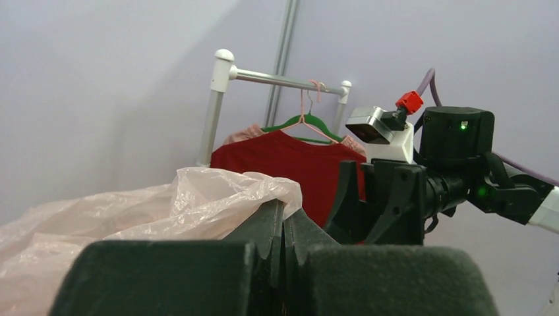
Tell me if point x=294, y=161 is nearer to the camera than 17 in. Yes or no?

no

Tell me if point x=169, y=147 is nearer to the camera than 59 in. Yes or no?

yes

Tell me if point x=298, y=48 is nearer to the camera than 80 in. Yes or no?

yes

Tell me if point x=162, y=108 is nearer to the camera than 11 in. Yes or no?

no

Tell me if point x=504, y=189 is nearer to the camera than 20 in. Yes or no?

yes

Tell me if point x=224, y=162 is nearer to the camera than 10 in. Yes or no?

no

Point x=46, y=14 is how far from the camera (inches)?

16.4 in, roughly.

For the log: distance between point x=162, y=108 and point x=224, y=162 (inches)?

approx 7.7 in

